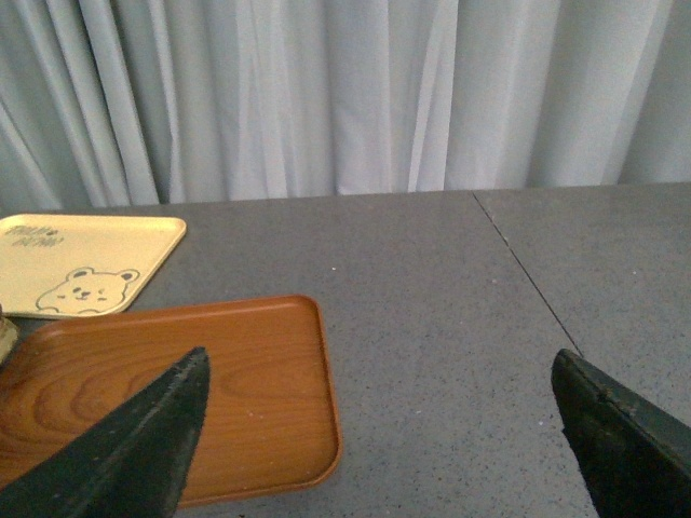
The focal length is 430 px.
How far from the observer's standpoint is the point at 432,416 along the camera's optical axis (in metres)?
0.364

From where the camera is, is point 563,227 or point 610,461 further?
point 563,227

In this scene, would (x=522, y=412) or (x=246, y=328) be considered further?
(x=246, y=328)

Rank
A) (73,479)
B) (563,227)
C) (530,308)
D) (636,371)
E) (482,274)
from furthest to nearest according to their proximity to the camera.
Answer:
(563,227) → (482,274) → (530,308) → (636,371) → (73,479)

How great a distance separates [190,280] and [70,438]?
0.225 meters

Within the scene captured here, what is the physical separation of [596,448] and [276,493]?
27.9 cm

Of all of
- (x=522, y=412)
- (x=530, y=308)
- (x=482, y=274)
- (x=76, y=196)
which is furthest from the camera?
(x=76, y=196)

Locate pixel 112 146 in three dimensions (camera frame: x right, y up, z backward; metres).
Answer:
(-0.362, 0.183, -0.662)

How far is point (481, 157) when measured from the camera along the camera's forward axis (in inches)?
27.26

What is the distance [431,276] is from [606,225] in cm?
31.1

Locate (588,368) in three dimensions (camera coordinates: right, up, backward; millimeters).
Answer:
(51, -22, -89)

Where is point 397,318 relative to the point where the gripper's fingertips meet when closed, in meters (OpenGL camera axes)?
(0.049, -0.037, -0.368)

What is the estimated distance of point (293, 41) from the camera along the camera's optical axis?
0.603 m

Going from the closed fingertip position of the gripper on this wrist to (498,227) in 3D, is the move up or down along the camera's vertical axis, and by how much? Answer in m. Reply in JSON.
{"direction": "up", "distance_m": 0.077}

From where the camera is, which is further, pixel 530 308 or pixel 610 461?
pixel 530 308

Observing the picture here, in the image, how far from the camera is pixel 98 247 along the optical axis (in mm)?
600

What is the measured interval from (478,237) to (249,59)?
0.401 metres

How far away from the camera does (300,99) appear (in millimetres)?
651

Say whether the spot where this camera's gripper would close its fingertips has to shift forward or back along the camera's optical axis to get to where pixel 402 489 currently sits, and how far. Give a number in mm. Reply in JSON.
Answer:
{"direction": "forward", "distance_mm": 212}

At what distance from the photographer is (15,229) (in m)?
0.647

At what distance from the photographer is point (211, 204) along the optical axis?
71.1 cm

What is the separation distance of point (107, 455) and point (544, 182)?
80.7 cm

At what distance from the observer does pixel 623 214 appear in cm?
66.6

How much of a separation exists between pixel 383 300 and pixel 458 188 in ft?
1.079

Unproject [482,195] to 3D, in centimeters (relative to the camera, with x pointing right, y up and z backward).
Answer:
(22.8, 11.5, -72.0)

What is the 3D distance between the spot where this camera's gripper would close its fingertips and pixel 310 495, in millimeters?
256

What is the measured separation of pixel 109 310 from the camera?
0.469m
